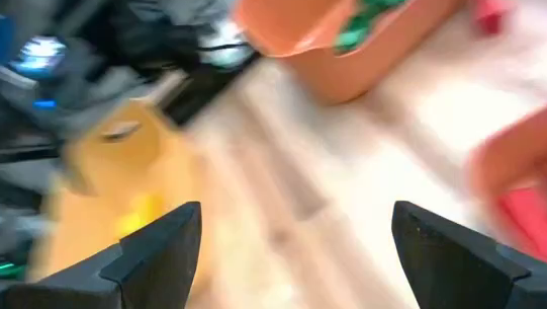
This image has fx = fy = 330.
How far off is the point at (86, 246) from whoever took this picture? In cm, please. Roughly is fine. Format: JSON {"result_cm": 46}
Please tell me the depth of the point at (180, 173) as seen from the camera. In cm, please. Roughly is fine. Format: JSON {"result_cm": 46}
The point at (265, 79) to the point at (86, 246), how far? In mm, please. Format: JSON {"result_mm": 365}
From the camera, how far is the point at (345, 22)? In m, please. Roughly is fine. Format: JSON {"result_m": 0.47}
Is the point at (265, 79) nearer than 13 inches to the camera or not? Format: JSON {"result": false}
